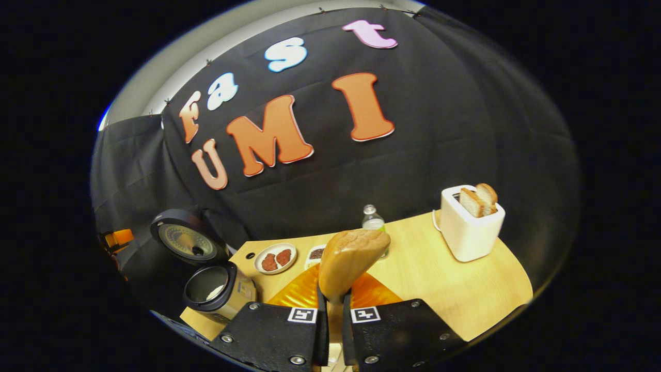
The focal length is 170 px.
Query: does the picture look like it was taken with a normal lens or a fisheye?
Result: it looks like a fisheye, with a curved view and black around the edges.
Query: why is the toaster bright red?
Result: it isn't red, the toaster is white.
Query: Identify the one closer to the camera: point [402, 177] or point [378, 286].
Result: Point [378, 286]
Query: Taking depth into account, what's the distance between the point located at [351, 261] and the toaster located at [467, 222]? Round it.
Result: 34 cm
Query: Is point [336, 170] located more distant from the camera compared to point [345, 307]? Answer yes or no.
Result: Yes
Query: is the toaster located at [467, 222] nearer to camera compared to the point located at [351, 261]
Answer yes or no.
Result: No
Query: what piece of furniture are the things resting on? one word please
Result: table
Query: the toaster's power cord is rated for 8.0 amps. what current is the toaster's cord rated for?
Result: 8.0 amps
